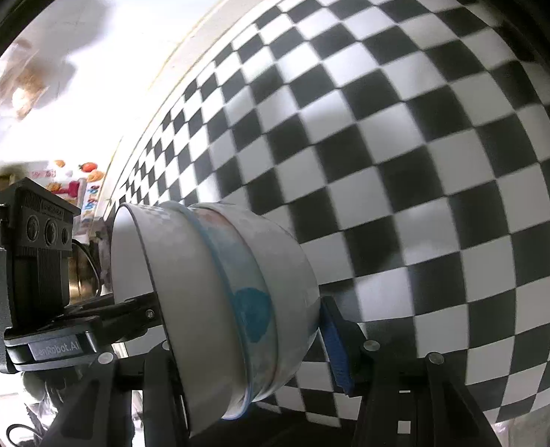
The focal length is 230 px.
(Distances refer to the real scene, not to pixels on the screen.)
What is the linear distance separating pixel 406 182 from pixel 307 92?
12.4cm

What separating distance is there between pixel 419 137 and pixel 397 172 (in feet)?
0.109

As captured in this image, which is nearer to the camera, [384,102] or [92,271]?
[384,102]

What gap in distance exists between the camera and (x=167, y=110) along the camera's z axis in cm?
37.1

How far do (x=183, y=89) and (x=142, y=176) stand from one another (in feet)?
0.732

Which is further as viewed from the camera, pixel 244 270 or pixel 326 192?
pixel 326 192

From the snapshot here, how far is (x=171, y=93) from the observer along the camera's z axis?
36.0cm

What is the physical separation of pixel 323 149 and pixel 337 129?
0.023 m

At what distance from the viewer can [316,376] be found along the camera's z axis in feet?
0.651

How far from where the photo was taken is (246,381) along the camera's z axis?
74 mm

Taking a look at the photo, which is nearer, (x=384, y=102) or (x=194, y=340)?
(x=194, y=340)

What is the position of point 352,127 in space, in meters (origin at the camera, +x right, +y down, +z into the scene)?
(0.064, -0.080, 0.171)

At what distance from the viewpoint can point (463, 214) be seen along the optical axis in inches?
4.72

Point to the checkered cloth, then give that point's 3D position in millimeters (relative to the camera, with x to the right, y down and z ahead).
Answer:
[382, 175], at (82, -37, 159)

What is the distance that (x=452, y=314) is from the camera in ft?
0.401

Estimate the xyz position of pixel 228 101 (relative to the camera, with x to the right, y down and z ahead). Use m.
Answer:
(-0.058, -0.158, 0.261)

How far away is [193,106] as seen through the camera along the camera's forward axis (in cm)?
31.2

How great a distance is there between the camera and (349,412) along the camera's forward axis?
0.562ft
